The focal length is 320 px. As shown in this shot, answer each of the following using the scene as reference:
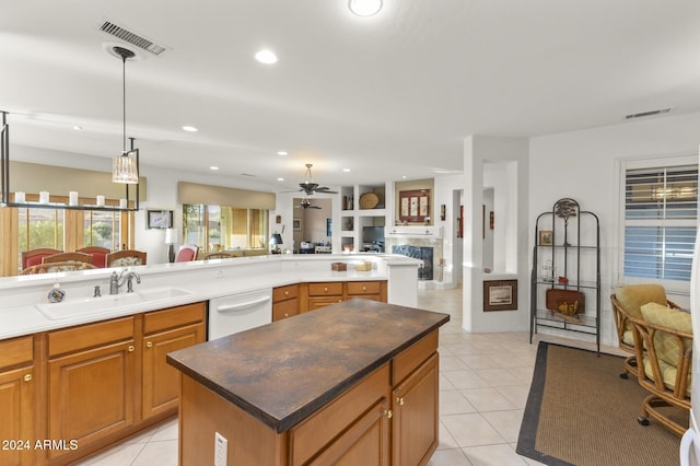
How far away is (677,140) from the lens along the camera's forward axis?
344 centimetres

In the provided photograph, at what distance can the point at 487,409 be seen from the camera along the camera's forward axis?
246cm

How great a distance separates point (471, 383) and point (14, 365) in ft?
10.4

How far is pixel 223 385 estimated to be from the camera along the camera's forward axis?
103 centimetres

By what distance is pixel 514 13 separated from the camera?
1.79 meters

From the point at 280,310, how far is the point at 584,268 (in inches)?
146

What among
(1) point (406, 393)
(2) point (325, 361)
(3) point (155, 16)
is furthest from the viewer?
(3) point (155, 16)

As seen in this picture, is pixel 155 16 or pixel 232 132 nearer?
pixel 155 16

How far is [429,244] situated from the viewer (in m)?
7.80

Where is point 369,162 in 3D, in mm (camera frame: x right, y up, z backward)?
(370, 1365, -6105)

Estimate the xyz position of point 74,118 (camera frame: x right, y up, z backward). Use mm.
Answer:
(-3128, 1300, -3590)

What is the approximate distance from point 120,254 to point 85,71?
2989 millimetres

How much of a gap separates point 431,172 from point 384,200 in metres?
2.35

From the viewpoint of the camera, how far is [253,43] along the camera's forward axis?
6.84 ft

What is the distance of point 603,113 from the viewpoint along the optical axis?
333 centimetres

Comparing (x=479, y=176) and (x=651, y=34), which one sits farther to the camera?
(x=479, y=176)

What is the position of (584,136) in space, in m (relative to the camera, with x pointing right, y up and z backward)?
(2.89, 1.19, -3.88)

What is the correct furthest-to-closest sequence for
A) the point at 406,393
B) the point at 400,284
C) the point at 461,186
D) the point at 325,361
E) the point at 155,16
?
1. the point at 461,186
2. the point at 400,284
3. the point at 155,16
4. the point at 406,393
5. the point at 325,361

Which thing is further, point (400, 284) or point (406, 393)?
point (400, 284)

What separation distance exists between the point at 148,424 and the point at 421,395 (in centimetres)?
188

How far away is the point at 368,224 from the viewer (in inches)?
376

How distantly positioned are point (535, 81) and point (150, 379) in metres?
3.69

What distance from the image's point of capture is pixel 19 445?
1641mm
